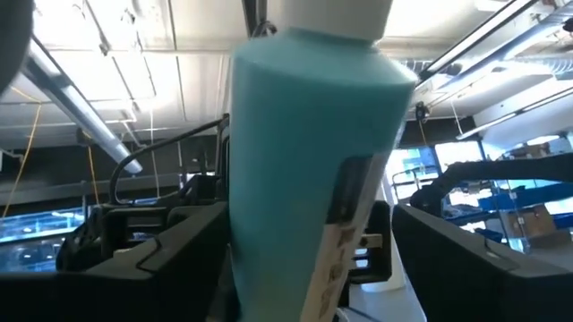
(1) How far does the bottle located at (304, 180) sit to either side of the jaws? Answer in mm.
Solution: Left 6 millimetres
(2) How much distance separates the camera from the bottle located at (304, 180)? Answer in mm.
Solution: 73 millimetres
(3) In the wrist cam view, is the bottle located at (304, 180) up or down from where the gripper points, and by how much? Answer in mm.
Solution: Up 27 millimetres
